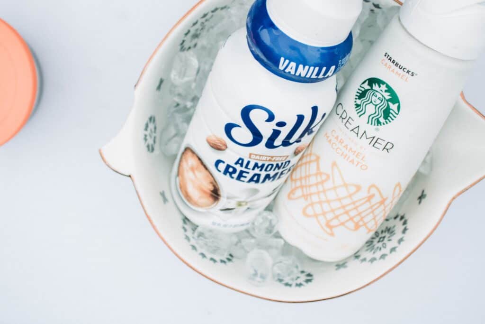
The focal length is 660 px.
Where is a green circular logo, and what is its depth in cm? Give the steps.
Position in the image: (377, 102)
Endpoints: (362, 82), (390, 121)
Size in the image = sqrt((390 - 362)^2 + (121 - 82)^2) = 48 px
True size ≈ 3.0 cm
Depth = focal length * true size / size in the image = 660 * 3.0 / 48 = 41.2 cm
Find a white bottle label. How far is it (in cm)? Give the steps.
Position in the image: (369, 145)
Endpoints: (303, 248), (429, 50)
Size in the image = sqrt((429 - 303)^2 + (248 - 50)^2) = 235 px
True size ≈ 14.8 cm
Depth = focal length * true size / size in the image = 660 * 14.8 / 235 = 41.6 cm
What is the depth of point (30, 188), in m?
0.53
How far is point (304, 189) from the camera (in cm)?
44.4
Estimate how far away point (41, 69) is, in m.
0.50
